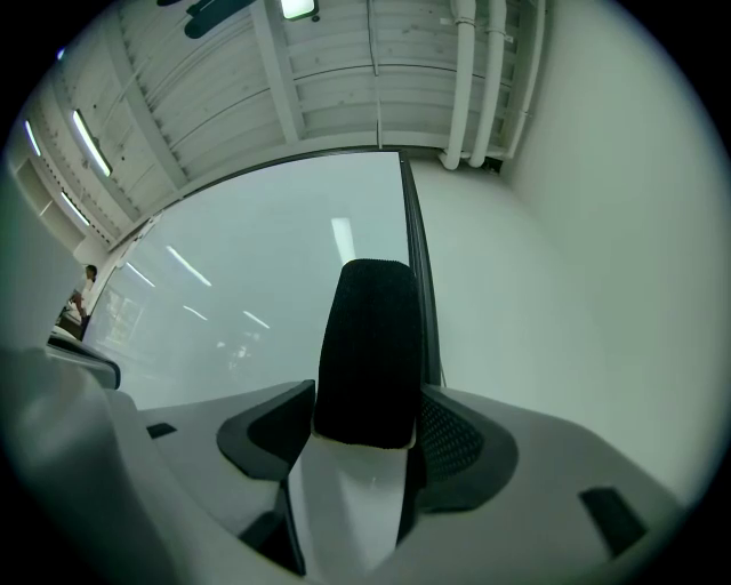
Relative to the camera, the spot at (x=359, y=274) sits at a depth of 5 inches.
Taking depth into account, the spot at (x=384, y=158) and the spot at (x=441, y=250) are 16 inches apart.
Looking through the camera, the spot at (x=308, y=306) is about 6 inches away.
